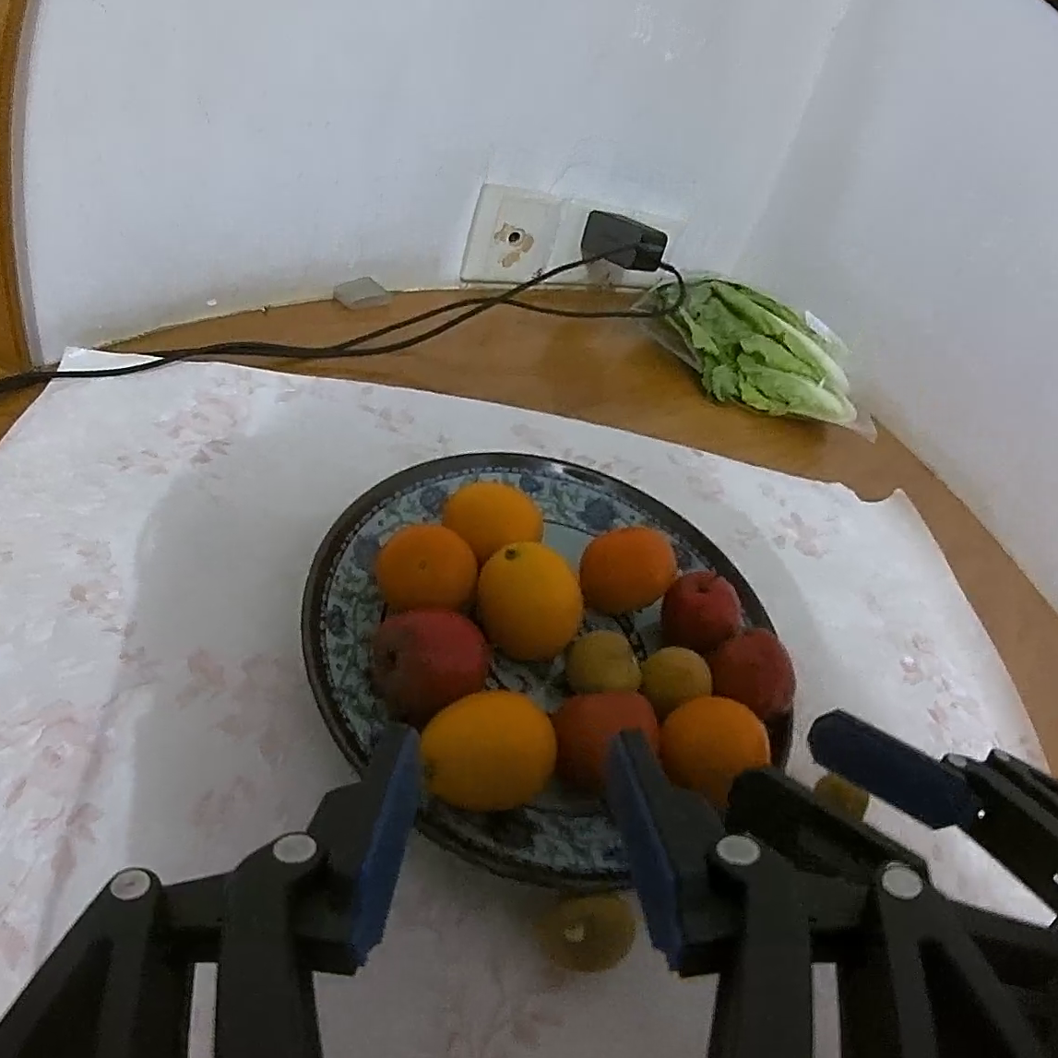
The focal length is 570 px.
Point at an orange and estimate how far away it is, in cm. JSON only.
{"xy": [531, 609], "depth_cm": 16.8}
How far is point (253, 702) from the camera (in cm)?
15.6
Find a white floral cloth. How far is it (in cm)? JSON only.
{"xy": [80, 692], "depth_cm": 13.8}
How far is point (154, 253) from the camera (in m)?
0.25
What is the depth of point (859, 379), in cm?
54.7
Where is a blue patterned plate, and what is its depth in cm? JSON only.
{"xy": [562, 842], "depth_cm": 14.7}
